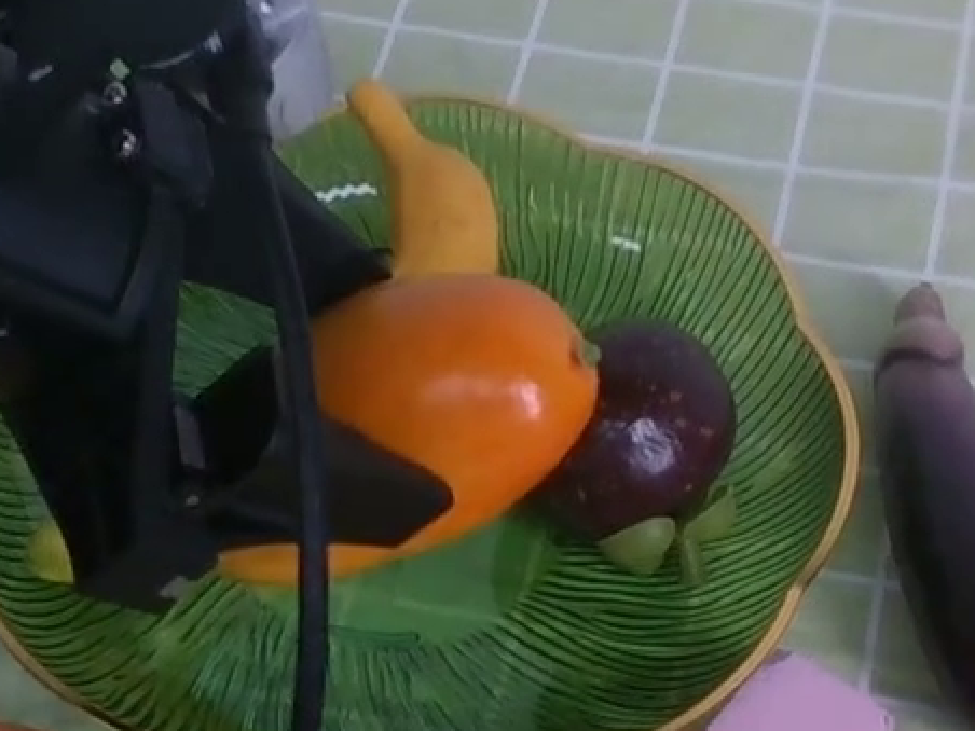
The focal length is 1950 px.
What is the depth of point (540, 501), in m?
0.534
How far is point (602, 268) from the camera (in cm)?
59.6
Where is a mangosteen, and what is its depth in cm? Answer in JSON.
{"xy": [622, 497], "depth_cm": 51.7}
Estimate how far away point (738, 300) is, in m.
0.573
